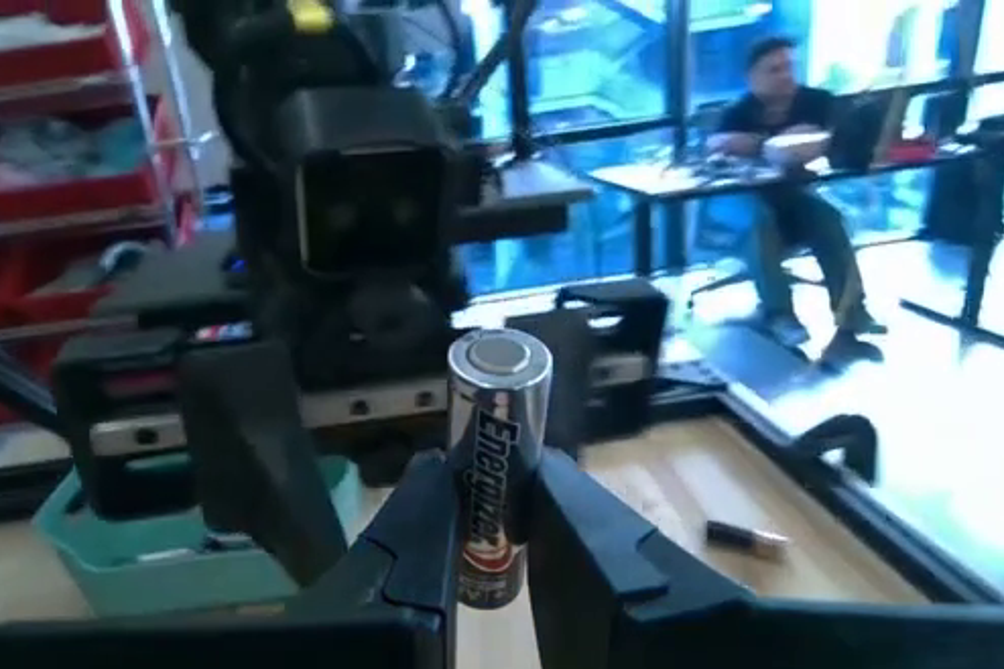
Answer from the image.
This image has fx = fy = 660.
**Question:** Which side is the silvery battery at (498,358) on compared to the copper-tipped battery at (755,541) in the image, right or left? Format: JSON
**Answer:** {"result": "left"}

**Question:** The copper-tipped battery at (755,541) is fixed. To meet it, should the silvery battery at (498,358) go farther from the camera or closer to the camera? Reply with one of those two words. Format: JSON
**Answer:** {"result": "farther"}

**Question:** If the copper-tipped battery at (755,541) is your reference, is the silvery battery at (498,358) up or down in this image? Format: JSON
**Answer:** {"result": "up"}

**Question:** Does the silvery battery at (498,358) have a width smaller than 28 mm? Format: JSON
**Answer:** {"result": true}

